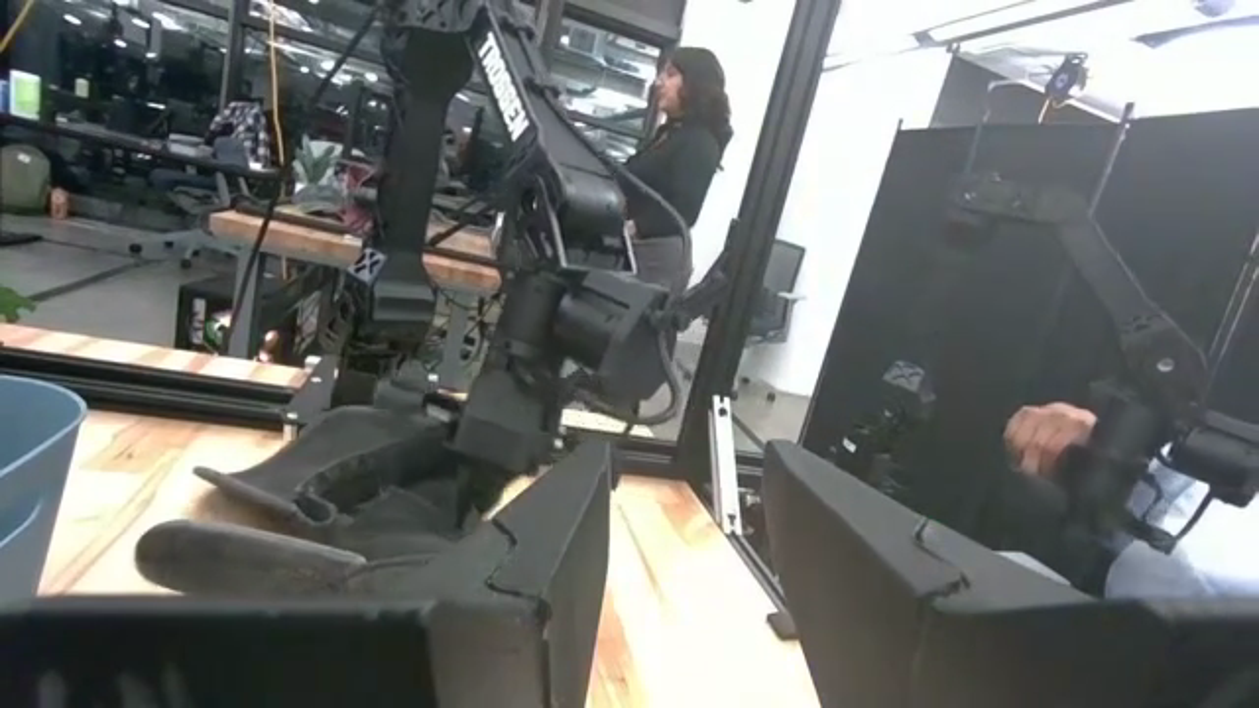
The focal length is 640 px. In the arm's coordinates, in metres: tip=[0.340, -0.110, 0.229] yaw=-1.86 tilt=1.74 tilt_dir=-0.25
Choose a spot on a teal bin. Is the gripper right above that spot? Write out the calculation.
Teal bin: pixel (42, 410)
Where the gripper would land: below the picture
Error right in the picture: about -0.302 m
Error up in the picture: about 0.209 m
Picture right, in the arm's axes = (cos(yaw), sin(yaw)) = (cos(-1.86), sin(-1.86)) = (-0.285, -0.958)
Picture up, in the arm's axes = (-sin(yaw), cos(yaw)) = (0.958, -0.285)
Move = error right * picture right + error up * picture up = -0.302 * (-0.285, -0.958) + 0.209 * (0.958, -0.285) = (0.286, 0.230) m
Target = tip + move = (0.340, -0.110) + (0.286, 0.230) = (0.626, 0.120) m
Distance to move = sqrt(0.286^2 + 0.230^2) = 0.367 m
Lined up (within 0.02 m)? 0.367 >= 0.02, so no
